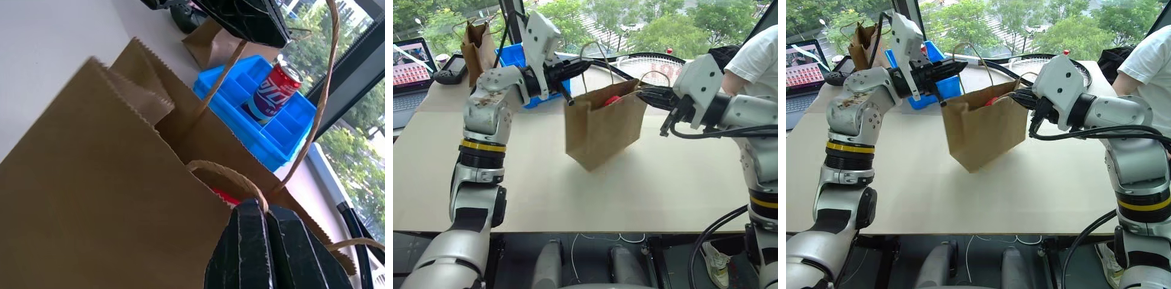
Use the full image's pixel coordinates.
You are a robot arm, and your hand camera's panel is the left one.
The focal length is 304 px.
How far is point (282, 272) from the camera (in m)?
0.06
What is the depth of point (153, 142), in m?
0.10
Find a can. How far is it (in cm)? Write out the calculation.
Location: (271, 89)
Edge pixels: (253, 118), (293, 69)
Size in pixels = √((293 - 253)² + (118 - 69)²) = 63 px
True size ≈ 10.1 cm
Distance from the camera = focal length · true size / size in pixels = 304 · 10.1 / 63 = 48.7 cm
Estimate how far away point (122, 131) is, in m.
0.10
